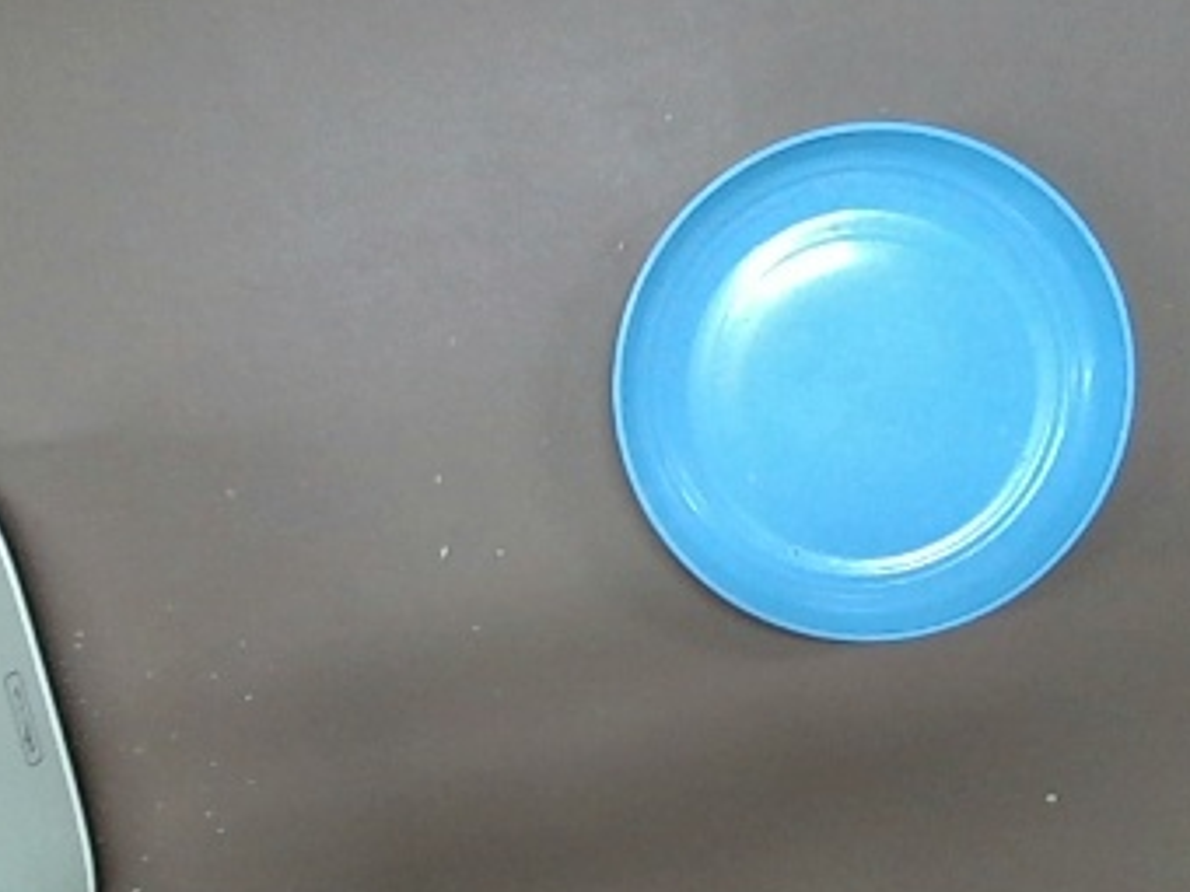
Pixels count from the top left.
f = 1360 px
<question>If you stood behind the camera looking the way it points, which hand would be on the side of the blue plate at pixel (873, 379): left or right?</question>
<answer>Right.</answer>
<question>Which border of the frame, left or right, lies furthest from the blue plate at pixel (873, 379)?</question>
<answer>Left.</answer>
